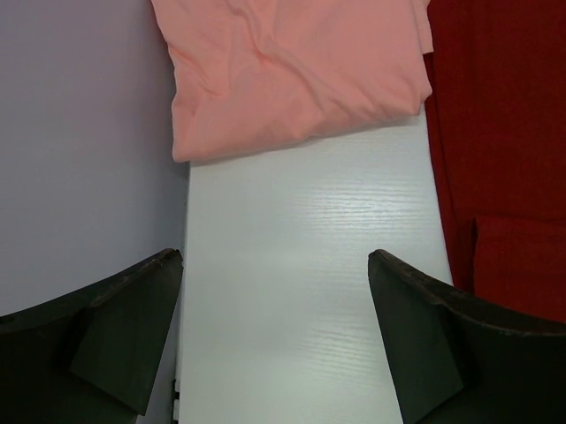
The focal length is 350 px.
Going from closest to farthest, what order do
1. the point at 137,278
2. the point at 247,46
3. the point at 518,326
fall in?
the point at 518,326 → the point at 137,278 → the point at 247,46

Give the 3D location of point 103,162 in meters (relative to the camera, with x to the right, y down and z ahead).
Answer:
(-0.153, -0.046, 0.289)

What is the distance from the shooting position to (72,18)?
257mm

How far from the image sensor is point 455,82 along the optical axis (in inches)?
11.44

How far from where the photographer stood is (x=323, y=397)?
0.305 metres

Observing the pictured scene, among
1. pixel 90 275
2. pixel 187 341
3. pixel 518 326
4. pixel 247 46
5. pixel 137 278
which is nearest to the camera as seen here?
pixel 518 326

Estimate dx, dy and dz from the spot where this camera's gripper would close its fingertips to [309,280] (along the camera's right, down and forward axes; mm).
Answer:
(27, 42, 167)

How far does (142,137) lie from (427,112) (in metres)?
0.262

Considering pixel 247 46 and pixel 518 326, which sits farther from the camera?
pixel 247 46

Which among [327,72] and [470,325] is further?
[327,72]

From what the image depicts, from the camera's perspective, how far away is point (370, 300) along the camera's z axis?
30.0 centimetres

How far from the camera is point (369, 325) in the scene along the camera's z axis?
0.299 metres

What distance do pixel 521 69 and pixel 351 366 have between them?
285 mm

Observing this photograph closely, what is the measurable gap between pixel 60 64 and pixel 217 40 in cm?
13.8

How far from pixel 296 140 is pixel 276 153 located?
0.097ft

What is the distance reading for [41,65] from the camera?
0.774 feet

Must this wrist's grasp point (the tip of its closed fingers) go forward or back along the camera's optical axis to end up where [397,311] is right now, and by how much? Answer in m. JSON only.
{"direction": "back", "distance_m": 0.040}

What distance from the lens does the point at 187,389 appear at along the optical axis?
1.122 feet

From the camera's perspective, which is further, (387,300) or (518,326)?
(387,300)

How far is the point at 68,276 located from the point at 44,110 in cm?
12.3

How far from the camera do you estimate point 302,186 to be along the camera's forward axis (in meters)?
0.325

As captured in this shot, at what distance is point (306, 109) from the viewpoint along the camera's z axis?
0.965 ft

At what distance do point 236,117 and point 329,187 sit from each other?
0.105 meters

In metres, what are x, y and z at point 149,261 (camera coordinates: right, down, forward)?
(-0.049, 0.016, 0.123)

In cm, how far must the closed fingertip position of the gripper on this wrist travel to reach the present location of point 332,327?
18.4

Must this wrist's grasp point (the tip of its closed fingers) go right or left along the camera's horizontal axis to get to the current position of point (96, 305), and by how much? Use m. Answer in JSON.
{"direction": "left", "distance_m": 0.042}

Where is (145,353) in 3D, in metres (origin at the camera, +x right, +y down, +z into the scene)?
(-0.046, 0.045, 0.113)
